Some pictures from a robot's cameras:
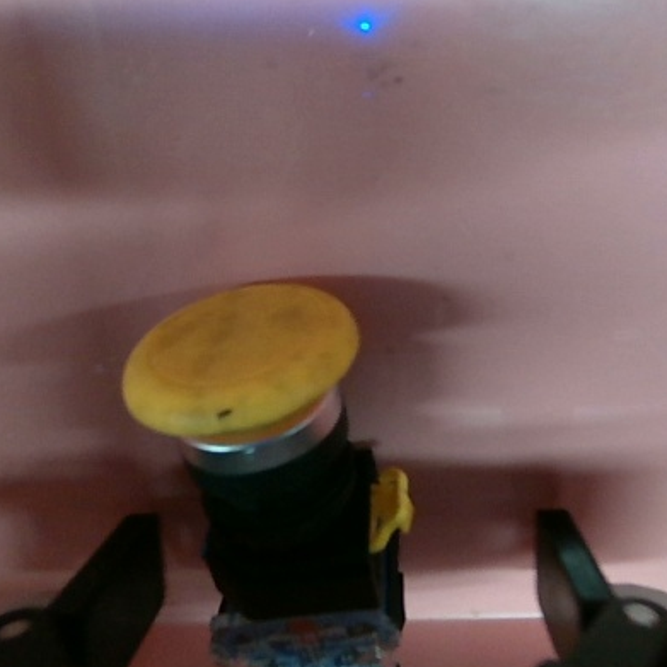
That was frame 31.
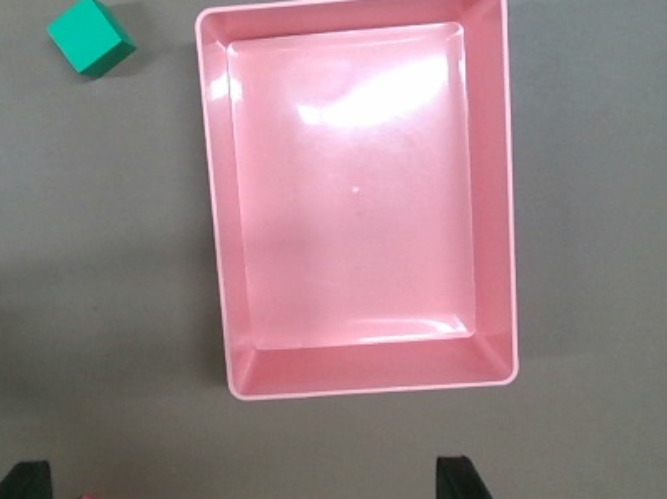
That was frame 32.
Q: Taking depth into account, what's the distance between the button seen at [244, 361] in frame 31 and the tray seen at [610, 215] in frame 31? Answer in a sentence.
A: That's roughly 7 cm.
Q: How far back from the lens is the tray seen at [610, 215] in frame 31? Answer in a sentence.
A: It's roughly 12 cm from the lens.
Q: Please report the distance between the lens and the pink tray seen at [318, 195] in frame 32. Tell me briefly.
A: Approximately 62 cm.
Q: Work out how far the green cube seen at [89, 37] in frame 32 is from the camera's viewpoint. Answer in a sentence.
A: Its depth is about 56 cm.
